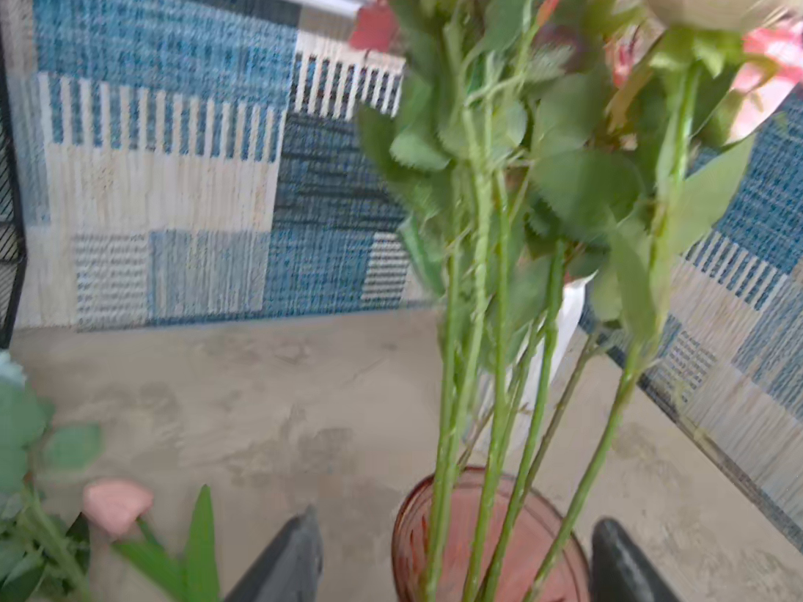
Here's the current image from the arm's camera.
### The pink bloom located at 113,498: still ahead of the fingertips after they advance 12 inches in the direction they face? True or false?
false

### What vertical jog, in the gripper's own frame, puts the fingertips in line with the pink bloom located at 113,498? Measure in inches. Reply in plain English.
The up/down offset of the pink bloom located at 113,498 from the tool axis, in the end effector's frame, is 8.9 inches down.

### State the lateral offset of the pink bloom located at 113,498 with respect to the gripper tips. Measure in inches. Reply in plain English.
The arm's lateral step to align the jaws with the pink bloom located at 113,498 is 10.3 inches left.

